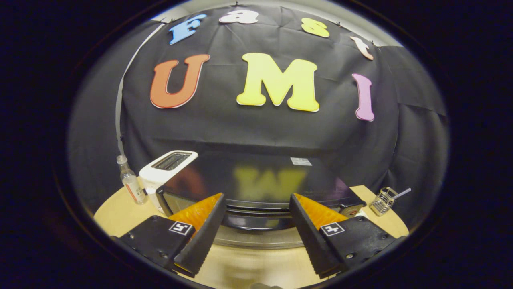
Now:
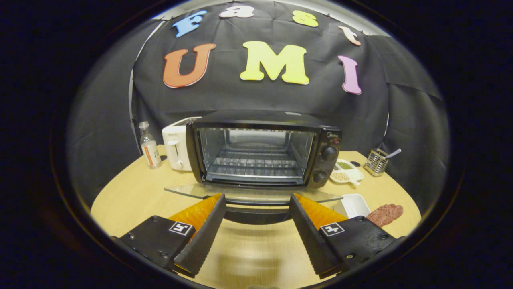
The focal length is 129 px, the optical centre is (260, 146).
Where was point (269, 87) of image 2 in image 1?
[272, 115]
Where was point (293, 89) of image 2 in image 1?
[300, 118]
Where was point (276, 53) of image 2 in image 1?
[282, 69]
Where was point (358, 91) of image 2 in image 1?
[371, 118]
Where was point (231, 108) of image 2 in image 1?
[224, 140]
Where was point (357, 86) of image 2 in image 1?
[371, 111]
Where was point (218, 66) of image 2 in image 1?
[210, 84]
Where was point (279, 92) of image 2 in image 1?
[283, 122]
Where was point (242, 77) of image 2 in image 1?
[239, 100]
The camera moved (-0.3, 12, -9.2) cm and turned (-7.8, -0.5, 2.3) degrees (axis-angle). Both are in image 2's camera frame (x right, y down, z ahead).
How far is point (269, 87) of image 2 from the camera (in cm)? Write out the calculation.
Match in image 1: (272, 115)
Lens distortion: too large to triangulate
Depth ~ 56.9 cm
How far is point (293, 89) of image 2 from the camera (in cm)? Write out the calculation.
Match in image 1: (300, 118)
Lens distortion: too large to triangulate
Depth ~ 57.6 cm
